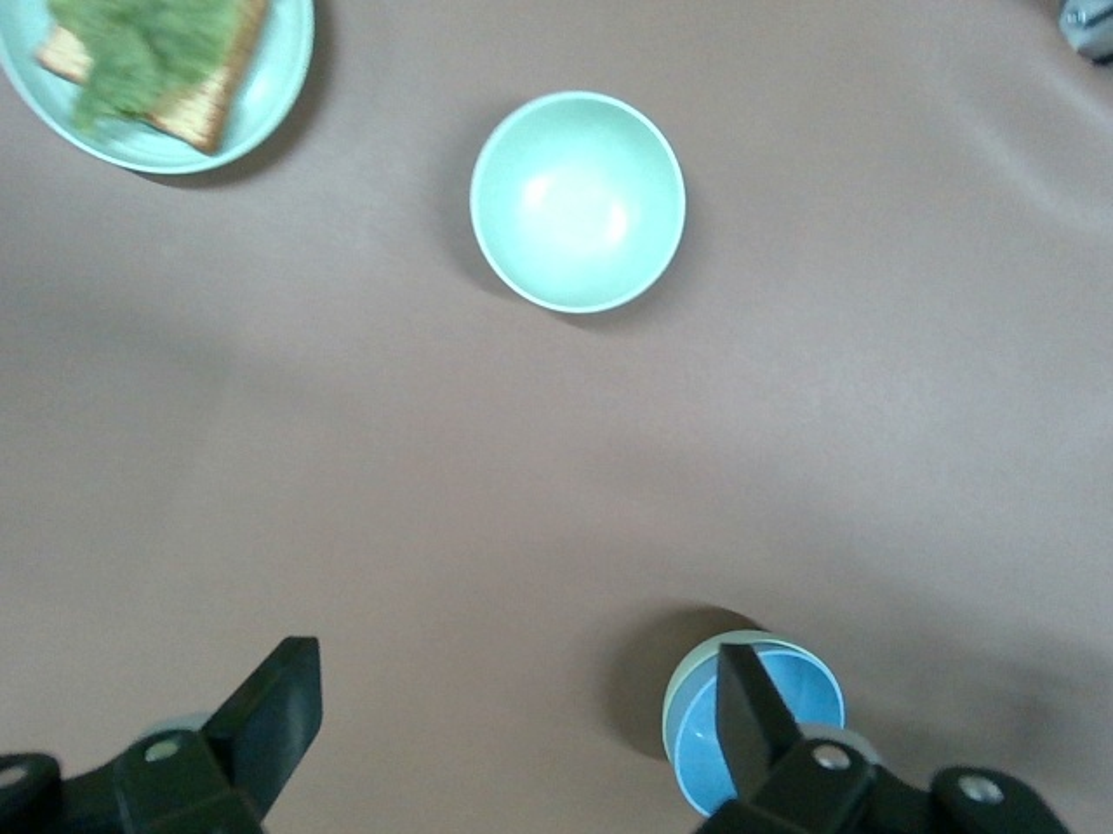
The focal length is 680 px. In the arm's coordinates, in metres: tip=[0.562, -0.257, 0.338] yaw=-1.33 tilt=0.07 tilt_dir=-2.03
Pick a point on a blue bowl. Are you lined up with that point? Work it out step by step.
Blue bowl: pixel (698, 753)
Going straight down, the gripper lands at: (523, 447)
Gap right in the image: about 0.127 m
Gap up in the image: about -0.233 m
Image right, in the arm's axes = (cos(yaw), sin(yaw)) = (cos(-1.33), sin(-1.33)) = (0.238, -0.971)
Image up, in the arm's axes = (-sin(yaw), cos(yaw)) = (0.971, 0.238)
Move = gap right * image right + gap up * image up = 0.127 * (0.238, -0.971) + (-0.233) * (0.971, 0.238) = (-0.196, -0.179) m
Target = tip + move = (0.562, -0.257) + (-0.196, -0.179) = (0.366, -0.436) m
Distance to move = sqrt((-0.196)^2 + (-0.179)^2) = 0.265 m
Lined up (within 0.02 m)? 0.265 >= 0.02, so no
